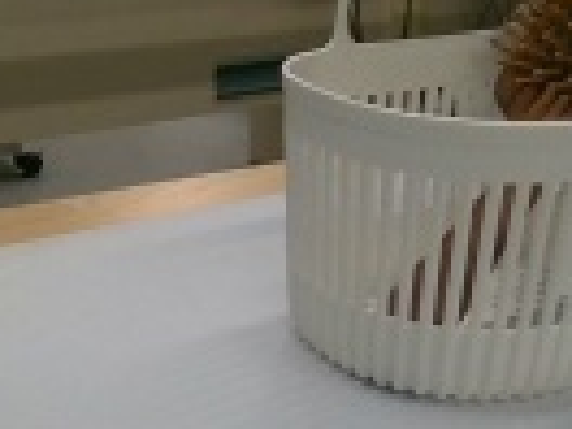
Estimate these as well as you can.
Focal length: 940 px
| real distance the spot at (84, 426) to the spot at (405, 10) | 1.57 m. |
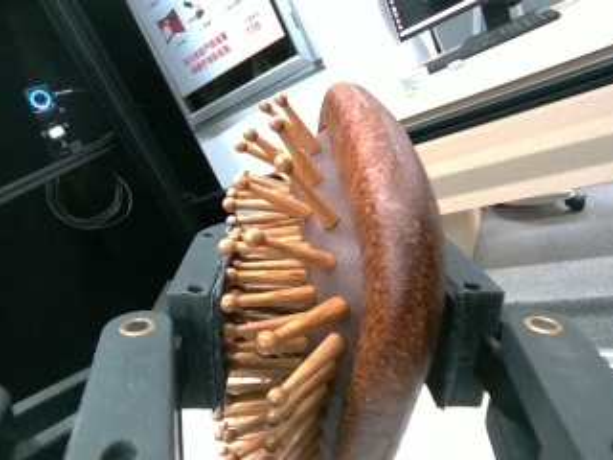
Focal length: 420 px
| real distance the spot at (45, 37) to the spot at (209, 181) | 0.67 m. |
